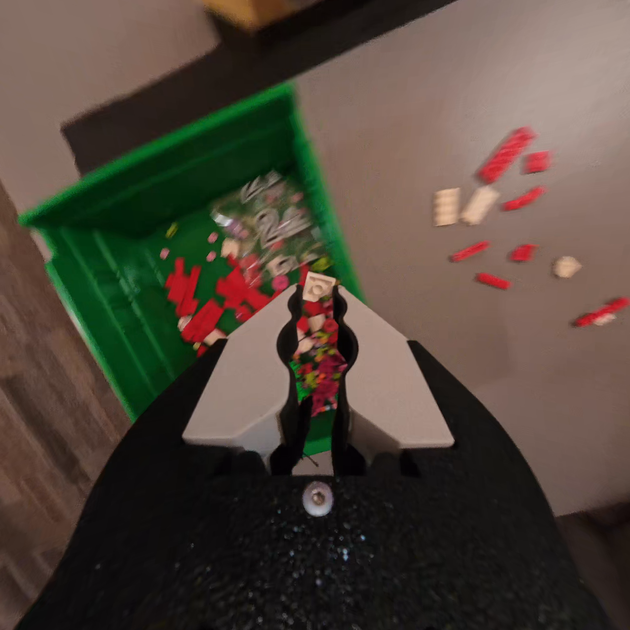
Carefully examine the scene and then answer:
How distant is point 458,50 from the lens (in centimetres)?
23.1

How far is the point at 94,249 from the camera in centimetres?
23.1

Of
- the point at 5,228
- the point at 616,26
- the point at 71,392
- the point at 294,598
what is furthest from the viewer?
the point at 71,392

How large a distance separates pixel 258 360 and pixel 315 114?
10.32 inches

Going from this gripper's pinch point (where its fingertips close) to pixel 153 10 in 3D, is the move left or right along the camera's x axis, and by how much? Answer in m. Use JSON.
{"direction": "left", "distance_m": 0.145}

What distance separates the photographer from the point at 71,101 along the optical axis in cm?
25.9

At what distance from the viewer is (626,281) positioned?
0.874 ft

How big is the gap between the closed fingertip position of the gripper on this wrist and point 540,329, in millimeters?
278

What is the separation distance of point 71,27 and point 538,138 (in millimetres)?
443

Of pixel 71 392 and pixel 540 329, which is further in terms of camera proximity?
pixel 71 392

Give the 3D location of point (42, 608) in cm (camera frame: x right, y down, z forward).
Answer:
(-4.2, 4.5, 4.1)

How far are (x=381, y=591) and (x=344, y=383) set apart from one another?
0.044m

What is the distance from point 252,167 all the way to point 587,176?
0.310 meters

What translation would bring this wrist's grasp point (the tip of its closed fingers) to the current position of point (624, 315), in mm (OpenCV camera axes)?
(321, 15, 122)

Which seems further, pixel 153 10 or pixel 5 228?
pixel 5 228

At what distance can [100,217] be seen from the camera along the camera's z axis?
22.1 cm

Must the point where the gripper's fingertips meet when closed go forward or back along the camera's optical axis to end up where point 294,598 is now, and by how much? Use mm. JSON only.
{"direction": "back", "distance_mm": 113}

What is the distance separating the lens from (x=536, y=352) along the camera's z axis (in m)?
0.290

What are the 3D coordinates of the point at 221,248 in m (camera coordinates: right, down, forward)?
(-0.100, -0.071, 0.282)

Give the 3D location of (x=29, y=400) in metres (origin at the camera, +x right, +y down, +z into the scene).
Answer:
(-1.395, 0.416, 1.293)

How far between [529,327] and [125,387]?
398 millimetres

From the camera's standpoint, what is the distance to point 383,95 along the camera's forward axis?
9.54 inches

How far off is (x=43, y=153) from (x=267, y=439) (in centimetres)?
39.1

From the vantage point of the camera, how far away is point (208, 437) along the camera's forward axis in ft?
0.209

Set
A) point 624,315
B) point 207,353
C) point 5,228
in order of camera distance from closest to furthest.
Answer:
1. point 207,353
2. point 624,315
3. point 5,228

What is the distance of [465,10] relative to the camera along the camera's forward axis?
22.3 cm

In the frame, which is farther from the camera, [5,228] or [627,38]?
[5,228]
